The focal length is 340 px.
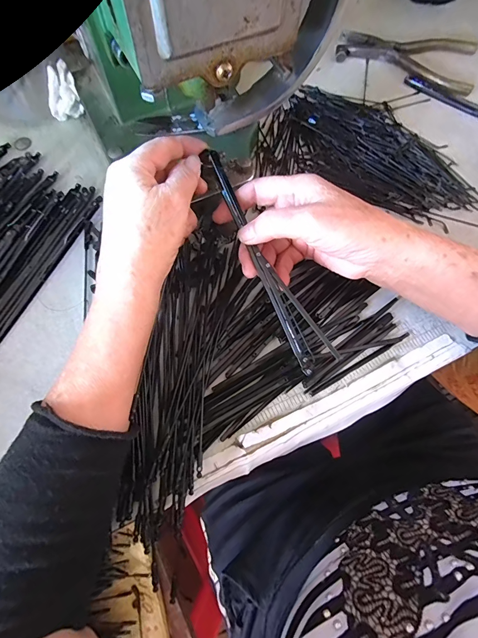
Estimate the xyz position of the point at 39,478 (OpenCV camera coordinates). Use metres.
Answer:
(-0.103, 0.082, 0.174)

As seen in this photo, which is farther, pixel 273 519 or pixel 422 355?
pixel 273 519

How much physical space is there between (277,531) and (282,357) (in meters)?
0.19

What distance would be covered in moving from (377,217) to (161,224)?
0.14 metres

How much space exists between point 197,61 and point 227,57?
1.7cm

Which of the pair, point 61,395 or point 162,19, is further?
point 61,395

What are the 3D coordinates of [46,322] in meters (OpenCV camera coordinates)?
(-0.164, 0.003, 0.287)

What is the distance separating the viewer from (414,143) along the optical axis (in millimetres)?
352

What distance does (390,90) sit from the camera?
1.267 feet

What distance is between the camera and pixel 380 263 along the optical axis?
0.24 metres

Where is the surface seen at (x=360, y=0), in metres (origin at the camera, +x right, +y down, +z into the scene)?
(0.158, -0.412, 0.437)

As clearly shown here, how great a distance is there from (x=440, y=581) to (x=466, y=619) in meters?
0.02

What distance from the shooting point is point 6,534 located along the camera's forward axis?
0.17 meters

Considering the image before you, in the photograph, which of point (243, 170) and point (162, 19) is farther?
point (243, 170)

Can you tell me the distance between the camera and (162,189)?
0.22 metres

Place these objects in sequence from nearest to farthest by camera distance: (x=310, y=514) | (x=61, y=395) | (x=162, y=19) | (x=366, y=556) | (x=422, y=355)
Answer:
(x=162, y=19) → (x=61, y=395) → (x=366, y=556) → (x=422, y=355) → (x=310, y=514)

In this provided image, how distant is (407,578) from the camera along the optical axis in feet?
0.64

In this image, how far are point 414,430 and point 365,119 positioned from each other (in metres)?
0.36

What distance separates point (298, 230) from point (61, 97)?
30.8 centimetres

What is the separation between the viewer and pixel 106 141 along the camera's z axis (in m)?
0.33

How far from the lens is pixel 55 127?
0.36m

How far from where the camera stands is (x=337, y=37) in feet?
1.35

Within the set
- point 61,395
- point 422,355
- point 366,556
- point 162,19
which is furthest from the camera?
point 422,355
